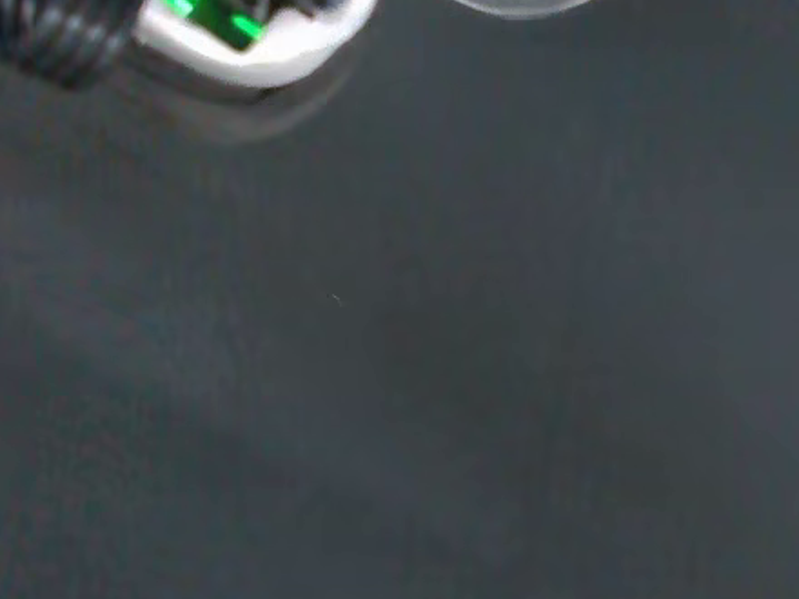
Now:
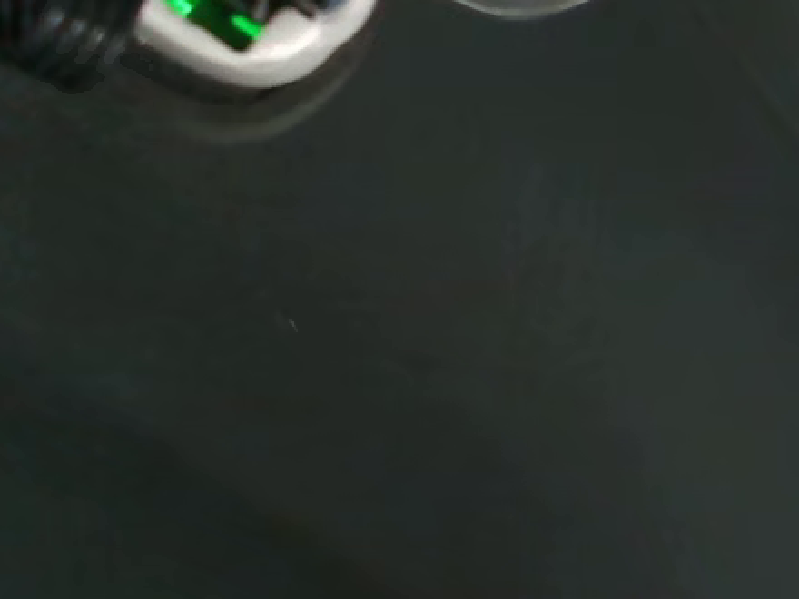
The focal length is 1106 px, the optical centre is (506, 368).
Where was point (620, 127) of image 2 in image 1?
[662, 71]
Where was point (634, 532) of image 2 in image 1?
[714, 477]
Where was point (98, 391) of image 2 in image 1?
[151, 381]
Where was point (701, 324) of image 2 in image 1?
[768, 261]
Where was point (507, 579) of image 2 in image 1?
[583, 533]
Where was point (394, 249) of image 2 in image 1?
[435, 217]
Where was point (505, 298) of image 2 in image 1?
[555, 255]
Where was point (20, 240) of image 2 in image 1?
[61, 244]
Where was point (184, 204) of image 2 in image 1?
[218, 194]
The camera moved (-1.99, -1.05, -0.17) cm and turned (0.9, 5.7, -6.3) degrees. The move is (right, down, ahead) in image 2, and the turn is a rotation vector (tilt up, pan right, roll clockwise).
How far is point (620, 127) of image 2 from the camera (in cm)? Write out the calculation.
Same point in image 1: (662, 71)
Lens distortion: small
Without the rotation = (662, 71) rotated by (-0.9, -5.7, 6.3) degrees = (581, 105)
Shift in x = 581 − 620 = -39 px
Pixels from centre = 581 − 506 = 75 px
Depth = (focal length × move right − pixels from centre × move ahead) ÷ shift = (1106 × (-1.99) − 75 × (-0.17)) ÷ (-39) = (-2200.94 − (-12.75)) ÷ (-39) = -2188.19 ÷ (-39) = 56.1 cm
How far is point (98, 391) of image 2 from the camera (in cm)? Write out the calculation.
Same point in image 1: (151, 381)
Lens distortion: small
Without the rotation = (151, 381) rotated by (-0.9, -5.7, 6.3) degrees = (25, 352)
Shift in x = 25 − 98 = -73 px
Pixels from centre = 25 − 506 = -481 px
Depth = (focal length × move right − pixels from centre × move ahead) ÷ shift = (1106 × (-1.99) − (-481) × (-0.17)) ÷ (-73) = (-2200.94 − 81.77) ÷ (-73) = -2282.71 ÷ (-73) = 31.3 cm
